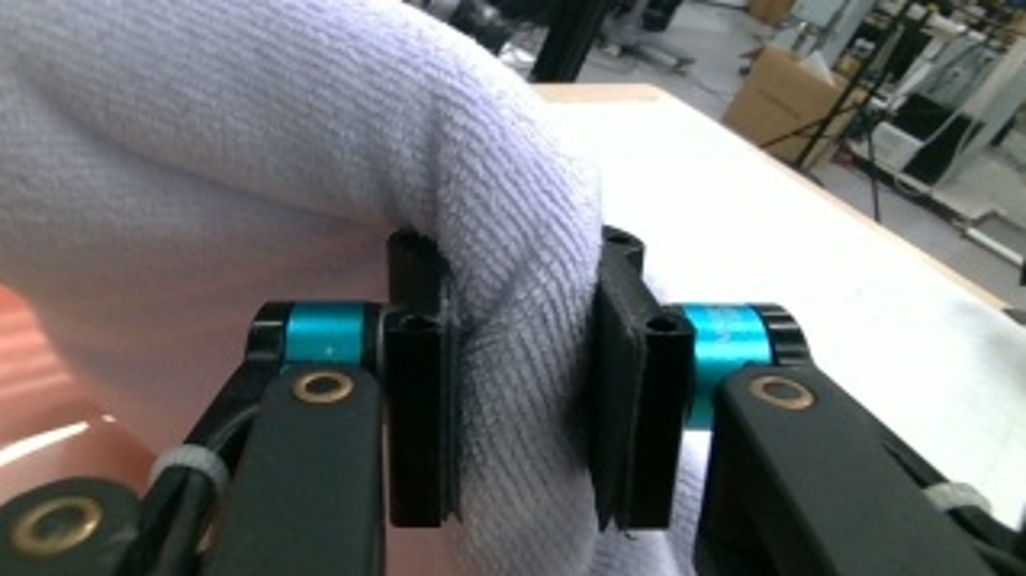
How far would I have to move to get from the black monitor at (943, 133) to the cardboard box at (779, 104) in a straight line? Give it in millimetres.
roughly 830 mm
